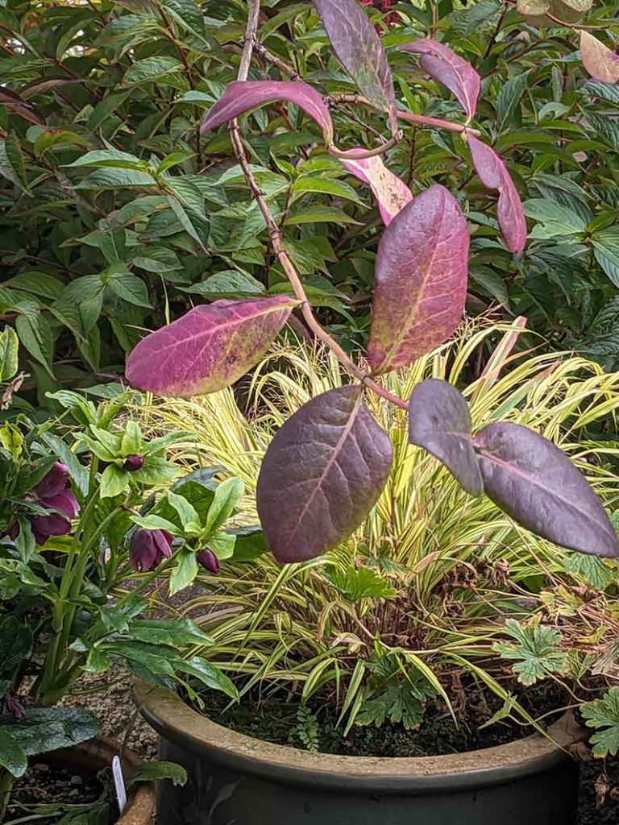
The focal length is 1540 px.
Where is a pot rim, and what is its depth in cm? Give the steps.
Pixel: (351, 767)
Endpoints: (147, 721), (566, 760)
Span in the image = sqrt((566 - 147)^2 + (760 - 721)^2) = 421 px
Physical span ≈ 39.4 cm
Distance from the camera = focal length * physical span / span in the image = 1540 * 39.4 / 421 = 144.1 cm
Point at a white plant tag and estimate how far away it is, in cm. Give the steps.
Pixel: (118, 784)
Endpoints: (114, 756), (122, 812)
Span in the image = sqrt((122 - 114)^2 + (812 - 756)^2) = 57 px
Physical span ≈ 5.1 cm
Distance from the camera = focal length * physical span / span in the image = 1540 * 5.1 / 57 = 137.8 cm
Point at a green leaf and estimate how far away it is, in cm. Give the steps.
Pixel: (53, 728)
Endpoints: (10, 734), (98, 723)
Span in the image = sqrt((98 - 10)^2 + (734 - 723)^2) = 89 px
Physical span ≈ 7.9 cm
Distance from the camera = focal length * physical span / span in the image = 1540 * 7.9 / 89 = 136.7 cm
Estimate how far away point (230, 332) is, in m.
0.991
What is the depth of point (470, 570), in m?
1.612
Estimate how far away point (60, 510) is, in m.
1.363
